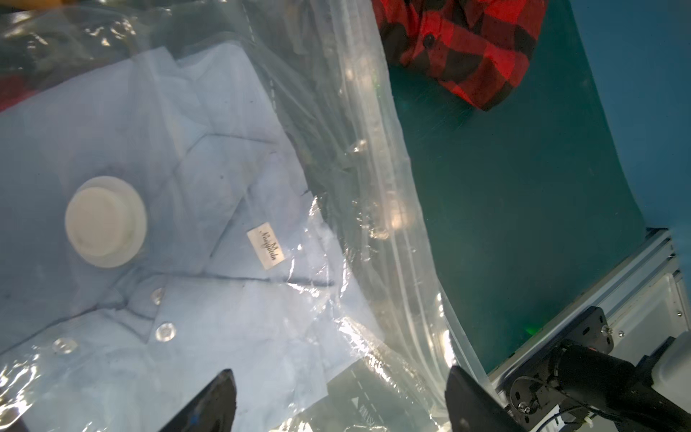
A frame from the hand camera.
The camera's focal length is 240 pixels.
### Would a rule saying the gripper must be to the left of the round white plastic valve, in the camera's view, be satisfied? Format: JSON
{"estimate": "no"}

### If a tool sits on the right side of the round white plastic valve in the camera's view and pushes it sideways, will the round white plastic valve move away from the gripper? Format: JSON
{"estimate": "yes"}

